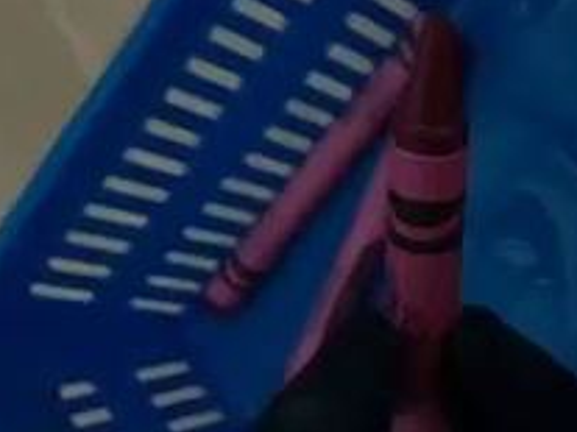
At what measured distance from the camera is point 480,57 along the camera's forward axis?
0.578ft

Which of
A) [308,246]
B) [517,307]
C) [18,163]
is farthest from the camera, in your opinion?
[18,163]

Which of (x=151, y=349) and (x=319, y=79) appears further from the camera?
(x=151, y=349)

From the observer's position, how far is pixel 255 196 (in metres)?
0.20

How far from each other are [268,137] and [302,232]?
0.082 ft

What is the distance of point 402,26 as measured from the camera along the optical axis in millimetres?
178

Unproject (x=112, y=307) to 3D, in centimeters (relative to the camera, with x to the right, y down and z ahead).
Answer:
(-3.7, 2.0, 19.8)

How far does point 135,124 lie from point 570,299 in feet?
0.28

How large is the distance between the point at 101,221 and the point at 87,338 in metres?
0.03

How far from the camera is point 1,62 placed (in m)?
0.26

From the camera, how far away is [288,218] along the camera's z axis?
7.66 inches

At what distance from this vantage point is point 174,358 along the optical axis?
20.7 centimetres

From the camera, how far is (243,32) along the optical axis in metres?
0.16

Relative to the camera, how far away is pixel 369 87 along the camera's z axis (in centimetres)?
18.3

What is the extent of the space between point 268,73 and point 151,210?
3.7cm

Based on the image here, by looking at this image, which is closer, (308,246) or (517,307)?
(517,307)

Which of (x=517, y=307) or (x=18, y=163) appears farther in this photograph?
(x=18, y=163)

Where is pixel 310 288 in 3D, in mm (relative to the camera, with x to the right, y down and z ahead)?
(5, 15, 196)

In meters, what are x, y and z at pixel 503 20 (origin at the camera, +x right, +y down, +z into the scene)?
(0.042, -0.038, 0.174)

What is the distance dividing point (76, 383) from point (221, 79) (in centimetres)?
6.9

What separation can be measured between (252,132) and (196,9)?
0.110 ft

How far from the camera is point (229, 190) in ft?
0.62

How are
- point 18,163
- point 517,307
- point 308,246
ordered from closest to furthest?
1. point 517,307
2. point 308,246
3. point 18,163
